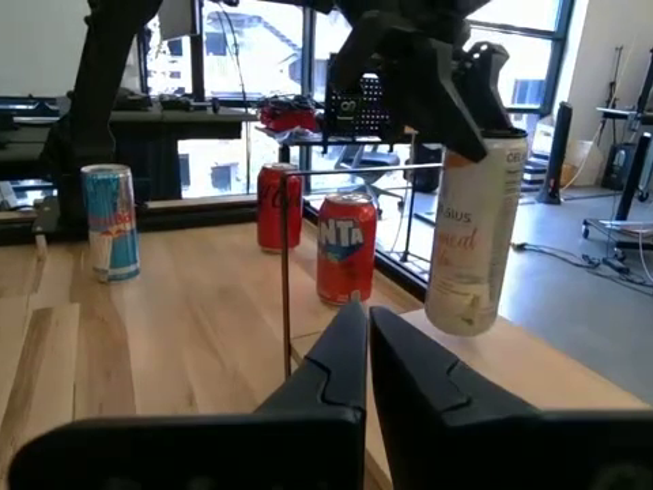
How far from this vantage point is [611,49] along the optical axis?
460.7cm

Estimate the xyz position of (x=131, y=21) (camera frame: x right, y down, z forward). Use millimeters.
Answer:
(-231, -265, 524)

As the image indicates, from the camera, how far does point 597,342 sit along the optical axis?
2063 millimetres

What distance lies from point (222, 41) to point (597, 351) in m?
3.24

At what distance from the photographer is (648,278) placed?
2812 millimetres

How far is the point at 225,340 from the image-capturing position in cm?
43.3

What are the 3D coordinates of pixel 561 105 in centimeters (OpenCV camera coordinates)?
(238.0, -141.4, 441.2)

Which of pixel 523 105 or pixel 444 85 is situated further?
pixel 523 105

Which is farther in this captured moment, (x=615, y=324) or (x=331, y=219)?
(x=615, y=324)

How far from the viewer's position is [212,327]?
45.6cm

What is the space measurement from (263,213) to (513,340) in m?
0.39

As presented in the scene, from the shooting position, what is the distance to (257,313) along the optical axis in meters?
0.49

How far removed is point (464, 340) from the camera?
0.36 m

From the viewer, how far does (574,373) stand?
33.1cm

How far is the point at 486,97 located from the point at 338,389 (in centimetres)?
32.3

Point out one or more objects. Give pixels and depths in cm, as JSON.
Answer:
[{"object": "slim cream-white can", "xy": [476, 225], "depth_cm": 30.6}]

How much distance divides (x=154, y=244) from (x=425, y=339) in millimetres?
648

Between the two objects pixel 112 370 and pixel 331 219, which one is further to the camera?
pixel 331 219
